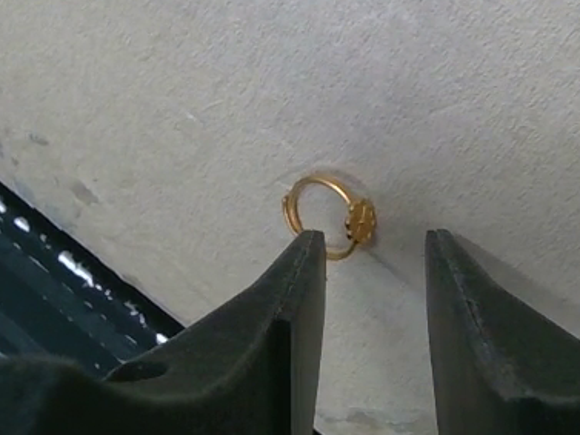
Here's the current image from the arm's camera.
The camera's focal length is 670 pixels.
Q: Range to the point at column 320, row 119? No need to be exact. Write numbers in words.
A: Fifteen centimetres
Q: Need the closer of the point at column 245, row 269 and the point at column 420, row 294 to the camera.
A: The point at column 420, row 294
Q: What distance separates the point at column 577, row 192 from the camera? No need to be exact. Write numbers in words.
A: Thirteen centimetres
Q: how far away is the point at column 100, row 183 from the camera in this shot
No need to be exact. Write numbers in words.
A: Nineteen centimetres
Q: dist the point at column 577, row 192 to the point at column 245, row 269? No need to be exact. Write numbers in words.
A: Nine centimetres
